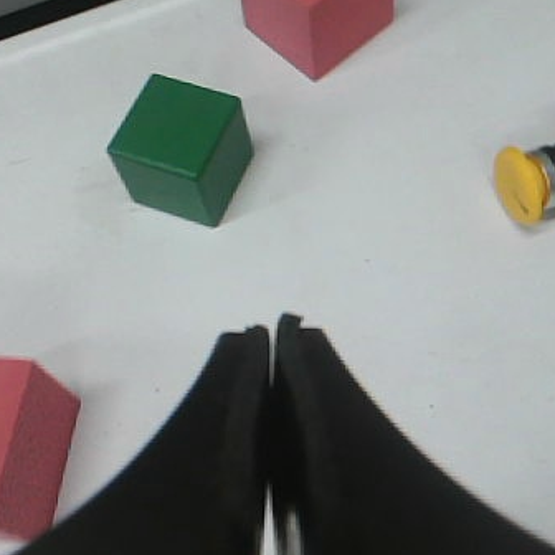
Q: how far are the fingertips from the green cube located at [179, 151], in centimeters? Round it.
26
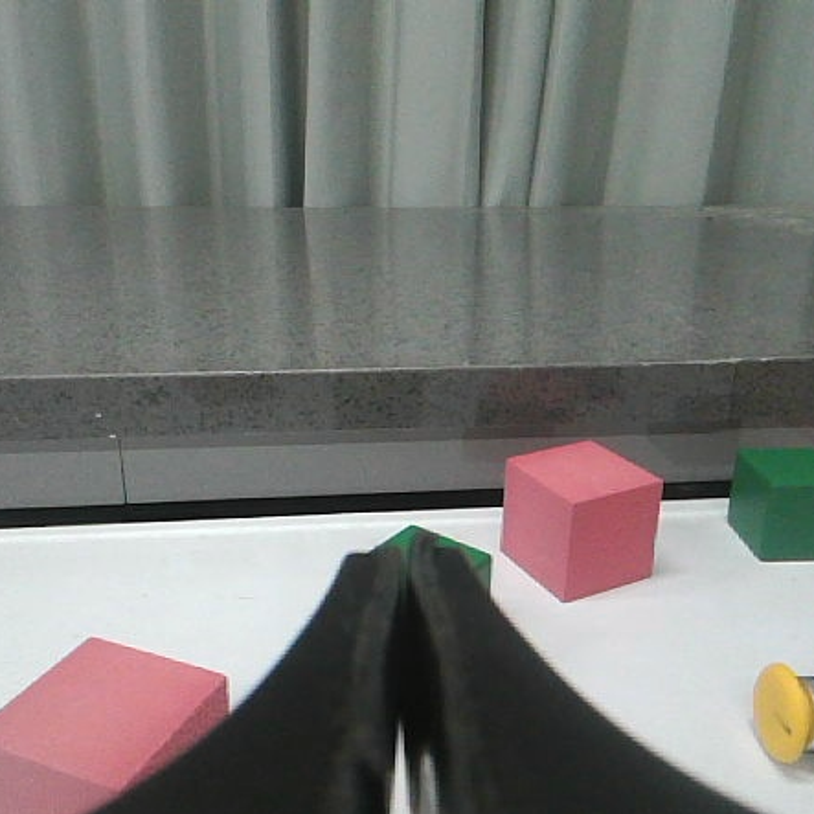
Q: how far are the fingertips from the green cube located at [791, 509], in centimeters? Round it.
44
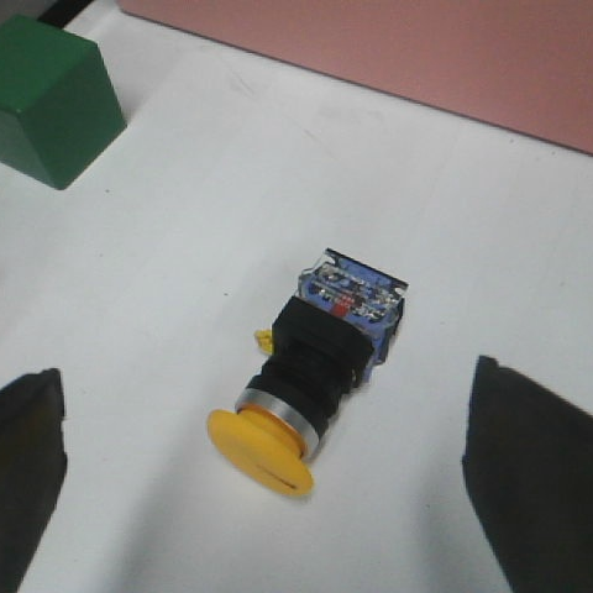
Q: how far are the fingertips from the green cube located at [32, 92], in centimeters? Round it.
18
